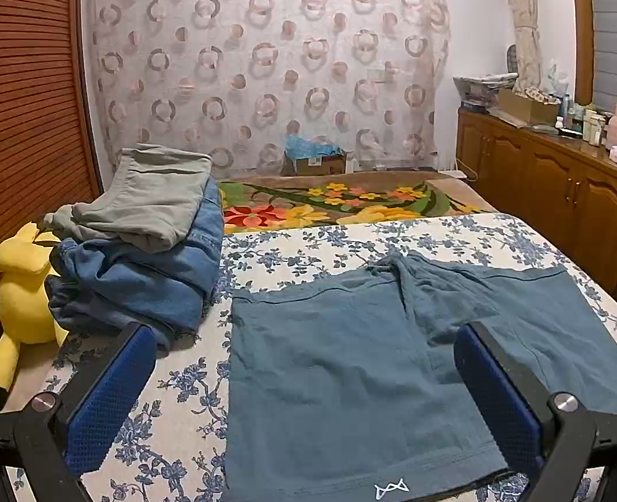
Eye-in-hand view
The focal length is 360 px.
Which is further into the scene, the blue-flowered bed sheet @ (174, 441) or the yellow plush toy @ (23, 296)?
Of the blue-flowered bed sheet @ (174, 441) and the yellow plush toy @ (23, 296), the one with the larger depth is the yellow plush toy.
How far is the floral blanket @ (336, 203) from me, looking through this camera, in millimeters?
From the lens, the floral blanket @ (336, 203) is about 1300mm away.
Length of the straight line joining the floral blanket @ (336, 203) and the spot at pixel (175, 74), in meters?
The estimated distance from the spot at pixel (175, 74) to the floral blanket @ (336, 203) is 1.320m.
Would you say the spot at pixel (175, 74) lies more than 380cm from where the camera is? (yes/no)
no
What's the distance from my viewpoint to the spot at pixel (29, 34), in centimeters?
The z-distance from the camera to the spot at pixel (29, 34) is 64.4cm.
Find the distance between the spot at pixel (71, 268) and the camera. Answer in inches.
Looking through the camera, the spot at pixel (71, 268) is about 10.9in away.
